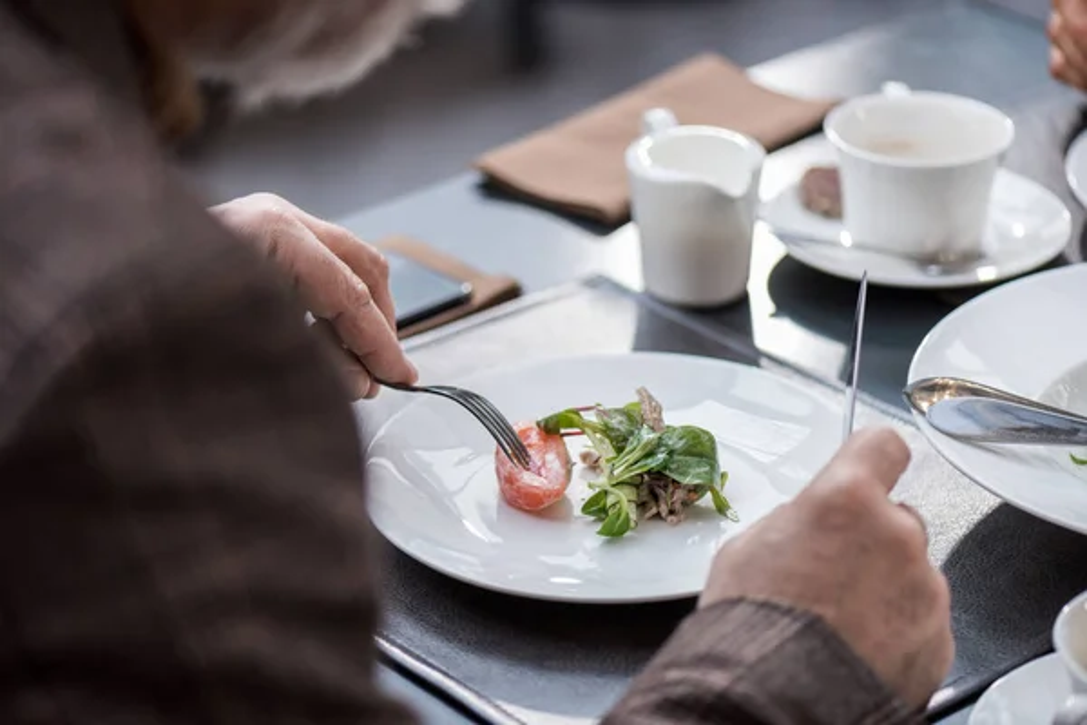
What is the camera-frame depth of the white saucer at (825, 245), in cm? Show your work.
Edge pixels: (770, 231), (1070, 213)
True size parallel to the image plane ~ 15.2 cm
Apparent size = sqrt((1070 - 770)**2 + (231 - 213)**2) = 301 px
Focal length ~ 2320 px
Distance from the camera = focal length * true size / apparent size = 2320 * 15.2 / 301 = 117.2 cm
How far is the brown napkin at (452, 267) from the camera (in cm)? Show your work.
Edge pixels: (375, 244), (521, 293)
True size parallel to the image plane ~ 7.8 cm
Apparent size = sqrt((521 - 375)**2 + (293 - 244)**2) = 154 px
Distance from the camera = focal length * true size / apparent size = 2320 * 7.8 / 154 = 117.5 cm
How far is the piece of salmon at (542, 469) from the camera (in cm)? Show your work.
Edge pixels: (533, 423), (533, 513)
True size parallel to the image plane ~ 3.8 cm
Apparent size = 513 - 423 = 90 px
Distance from the camera = focal length * true size / apparent size = 2320 * 3.8 / 90 = 98.0 cm
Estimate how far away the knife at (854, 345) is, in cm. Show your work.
Edge pixels: (865, 272), (845, 439)
True size parallel to the image plane ~ 7.2 cm
Apparent size = sqrt((865 - 845)**2 + (439 - 272)**2) = 168 px
Distance from the camera = focal length * true size / apparent size = 2320 * 7.2 / 168 = 99.4 cm
